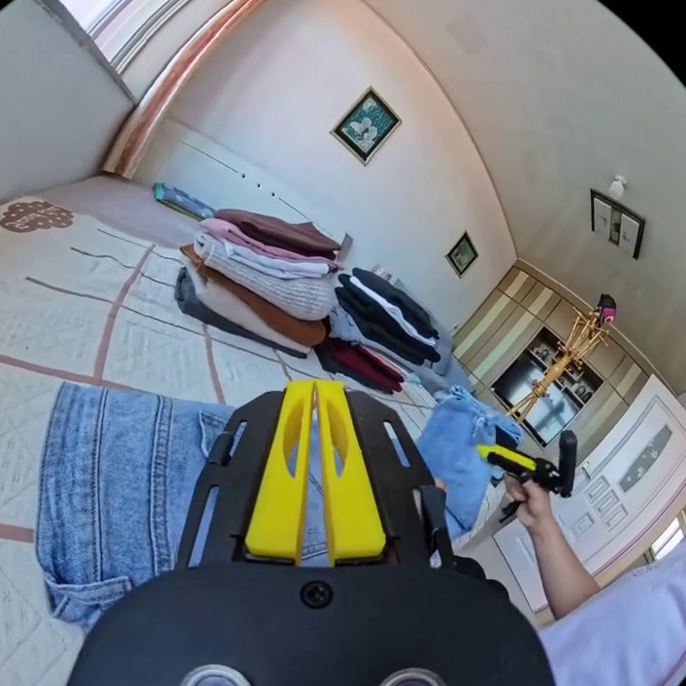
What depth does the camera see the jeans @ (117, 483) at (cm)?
approx. 17.4cm
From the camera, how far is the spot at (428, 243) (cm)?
approx. 384.7cm
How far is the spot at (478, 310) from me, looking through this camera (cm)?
approx. 543.9cm
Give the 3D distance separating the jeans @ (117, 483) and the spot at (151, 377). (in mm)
approx. 254mm
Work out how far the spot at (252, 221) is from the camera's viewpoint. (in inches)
approx. 24.1in
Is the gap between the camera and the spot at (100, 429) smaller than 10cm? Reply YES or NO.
NO
